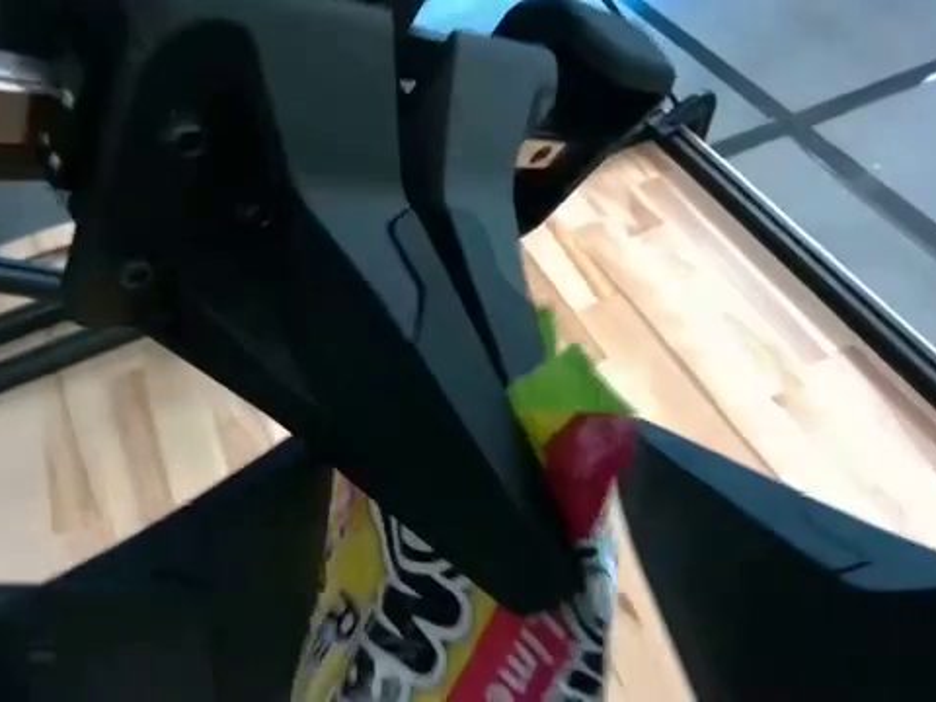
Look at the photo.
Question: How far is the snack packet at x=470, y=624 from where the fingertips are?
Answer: About 29mm.

